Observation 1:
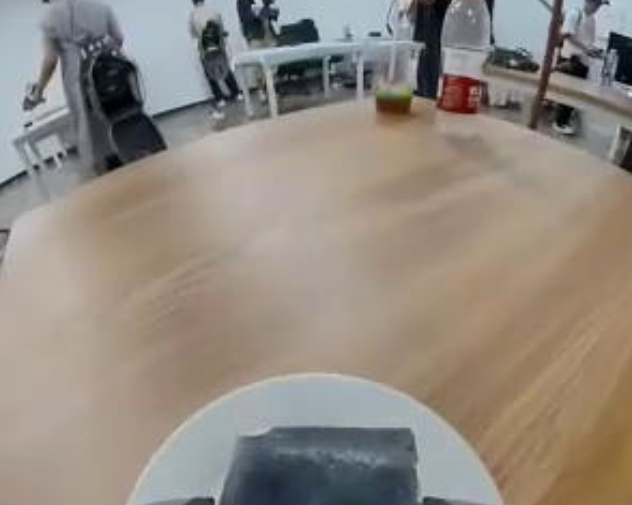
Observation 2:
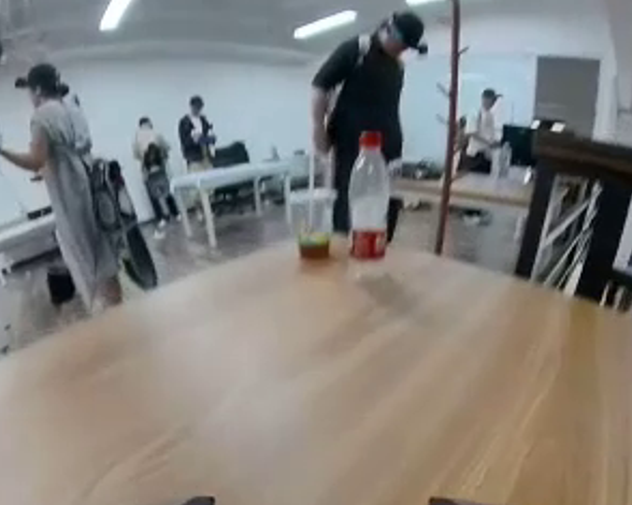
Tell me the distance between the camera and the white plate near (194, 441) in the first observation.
approx. 12.0 cm
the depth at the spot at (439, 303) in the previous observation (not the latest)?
approx. 19.9 cm
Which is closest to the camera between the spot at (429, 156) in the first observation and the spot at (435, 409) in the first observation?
the spot at (435, 409) in the first observation
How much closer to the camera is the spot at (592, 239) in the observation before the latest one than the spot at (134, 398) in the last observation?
4.1 cm
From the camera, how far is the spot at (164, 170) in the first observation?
approx. 45.1 cm
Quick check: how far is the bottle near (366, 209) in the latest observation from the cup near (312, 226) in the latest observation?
approx. 17.7 cm
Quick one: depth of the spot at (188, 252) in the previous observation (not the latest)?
approx. 27.0 cm
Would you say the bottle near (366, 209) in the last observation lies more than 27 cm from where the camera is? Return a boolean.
true
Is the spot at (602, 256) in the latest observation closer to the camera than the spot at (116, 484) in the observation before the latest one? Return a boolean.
false
